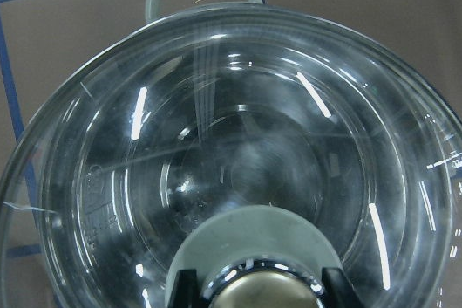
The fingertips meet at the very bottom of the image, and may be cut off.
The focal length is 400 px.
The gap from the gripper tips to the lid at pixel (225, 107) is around 13.8 centimetres.
